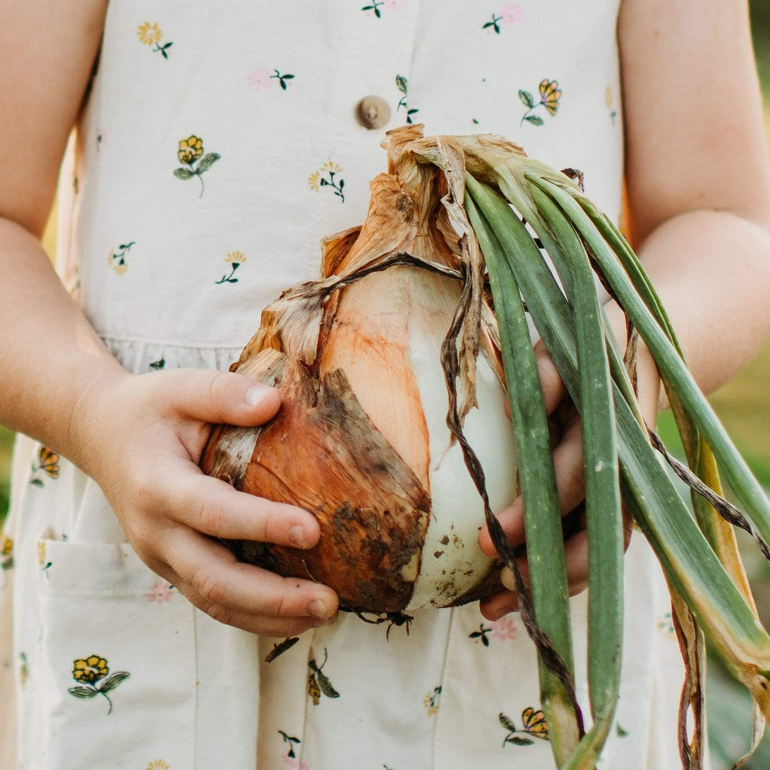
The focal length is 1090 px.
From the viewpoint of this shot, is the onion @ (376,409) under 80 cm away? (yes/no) yes
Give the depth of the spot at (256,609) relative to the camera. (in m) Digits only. 0.401
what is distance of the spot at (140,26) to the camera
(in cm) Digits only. 49.7
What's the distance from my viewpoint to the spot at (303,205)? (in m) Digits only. 0.500
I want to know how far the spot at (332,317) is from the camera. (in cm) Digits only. 41.9
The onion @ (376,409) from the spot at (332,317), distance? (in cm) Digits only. 4.4
